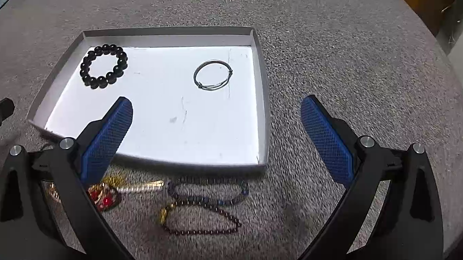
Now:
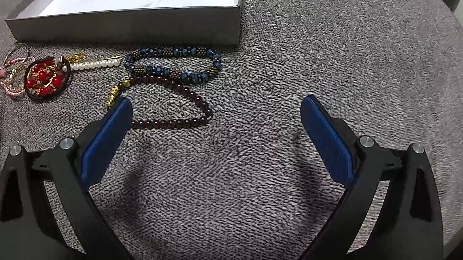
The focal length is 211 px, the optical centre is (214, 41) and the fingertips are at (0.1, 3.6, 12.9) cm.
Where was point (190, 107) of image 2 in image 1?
[225, 221]
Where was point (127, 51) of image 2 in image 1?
[166, 175]
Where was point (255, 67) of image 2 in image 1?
[274, 192]
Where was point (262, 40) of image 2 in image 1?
[281, 167]
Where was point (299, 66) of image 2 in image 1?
[308, 189]
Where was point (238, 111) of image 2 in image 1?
[260, 223]
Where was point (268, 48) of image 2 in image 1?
[285, 176]
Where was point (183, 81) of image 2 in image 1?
[218, 205]
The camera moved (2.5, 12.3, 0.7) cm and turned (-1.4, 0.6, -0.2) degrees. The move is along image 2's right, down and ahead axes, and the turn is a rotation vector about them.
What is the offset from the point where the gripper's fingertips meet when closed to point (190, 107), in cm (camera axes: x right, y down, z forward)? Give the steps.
Same point in image 1: (225, 221)
Lens distortion: too large to triangulate
Estimated depth ≈ 14.3 cm
Right of the camera ≈ -1.7 cm
Down from the camera ≈ 4.7 cm
Offset = (right, down, depth) - fingertips = (-1.7, 4.7, 14.3) - (0.1, 3.6, 12.9) = (-1.8, 1.1, 1.4) cm
Is that point where the fingertips would close? maybe
